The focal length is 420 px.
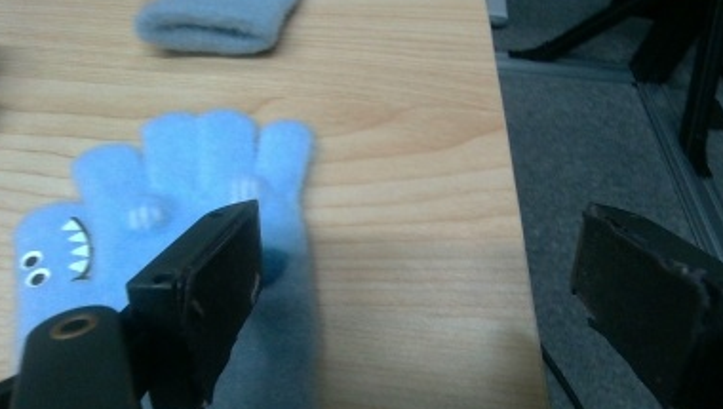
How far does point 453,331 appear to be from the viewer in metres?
0.11

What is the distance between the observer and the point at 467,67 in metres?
0.18

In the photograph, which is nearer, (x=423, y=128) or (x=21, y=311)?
(x=21, y=311)

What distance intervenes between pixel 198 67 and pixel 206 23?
1.8 cm

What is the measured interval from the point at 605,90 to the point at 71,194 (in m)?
1.27

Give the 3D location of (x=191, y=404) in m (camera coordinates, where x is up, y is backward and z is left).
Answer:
(-0.032, -0.067, 0.027)

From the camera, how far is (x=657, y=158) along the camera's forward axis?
95.9cm

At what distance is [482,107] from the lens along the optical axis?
0.17 meters

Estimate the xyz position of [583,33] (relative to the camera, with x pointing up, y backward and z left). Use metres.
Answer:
(0.455, -1.074, -0.589)

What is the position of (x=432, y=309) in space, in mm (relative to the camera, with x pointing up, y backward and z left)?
(-29, -116, -20)

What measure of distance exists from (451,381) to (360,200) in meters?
0.06

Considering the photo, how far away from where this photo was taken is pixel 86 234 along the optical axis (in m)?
0.12

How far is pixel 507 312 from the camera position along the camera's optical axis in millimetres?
115

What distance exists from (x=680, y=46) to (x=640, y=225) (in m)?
1.29

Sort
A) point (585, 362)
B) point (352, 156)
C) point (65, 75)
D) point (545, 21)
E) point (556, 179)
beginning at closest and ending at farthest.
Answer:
point (352, 156) → point (65, 75) → point (585, 362) → point (556, 179) → point (545, 21)

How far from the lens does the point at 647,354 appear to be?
0.07 metres

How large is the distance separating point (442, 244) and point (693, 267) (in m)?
0.07

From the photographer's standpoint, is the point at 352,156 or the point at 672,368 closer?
the point at 672,368

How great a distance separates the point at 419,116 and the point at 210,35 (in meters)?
0.09

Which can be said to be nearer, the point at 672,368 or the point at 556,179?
the point at 672,368

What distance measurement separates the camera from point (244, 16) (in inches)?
6.74

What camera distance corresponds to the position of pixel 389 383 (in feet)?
0.34

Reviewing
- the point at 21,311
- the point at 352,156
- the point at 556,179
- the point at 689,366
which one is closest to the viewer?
the point at 689,366
